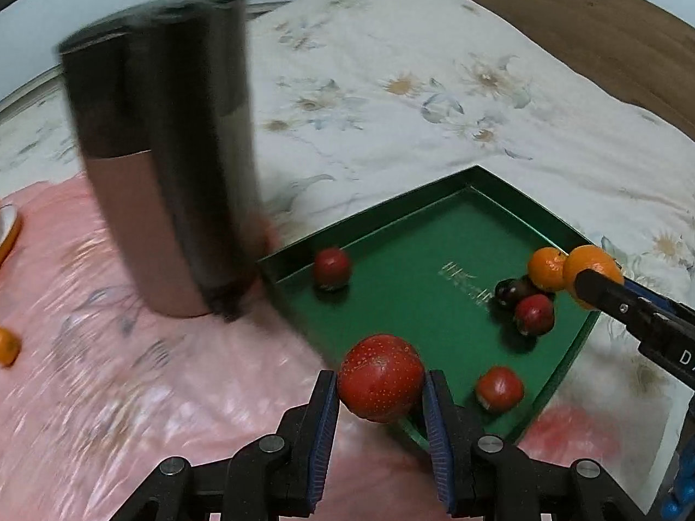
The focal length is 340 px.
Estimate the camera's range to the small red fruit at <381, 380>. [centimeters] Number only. 10.6
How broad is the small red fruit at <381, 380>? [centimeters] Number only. 3.1
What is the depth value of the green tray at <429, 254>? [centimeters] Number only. 31.2
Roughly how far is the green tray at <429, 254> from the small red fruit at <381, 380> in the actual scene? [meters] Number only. 0.221
